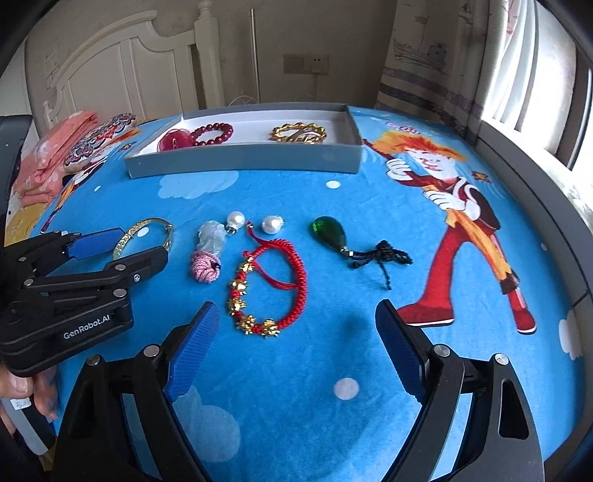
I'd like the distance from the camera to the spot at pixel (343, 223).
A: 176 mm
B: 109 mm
A
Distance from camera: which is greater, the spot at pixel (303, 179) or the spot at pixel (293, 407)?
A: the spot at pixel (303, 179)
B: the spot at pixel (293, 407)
A
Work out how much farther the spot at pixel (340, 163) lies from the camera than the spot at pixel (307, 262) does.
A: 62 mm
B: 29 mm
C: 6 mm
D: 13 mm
A
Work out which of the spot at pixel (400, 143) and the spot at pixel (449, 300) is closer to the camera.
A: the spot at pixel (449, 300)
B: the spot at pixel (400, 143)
A
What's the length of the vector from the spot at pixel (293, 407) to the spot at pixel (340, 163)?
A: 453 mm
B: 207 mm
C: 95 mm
B
